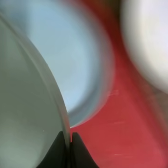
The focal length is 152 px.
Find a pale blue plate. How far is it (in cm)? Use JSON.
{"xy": [74, 60], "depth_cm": 19.7}
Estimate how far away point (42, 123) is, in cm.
10.8
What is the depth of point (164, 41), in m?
0.158
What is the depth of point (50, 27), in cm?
18.7
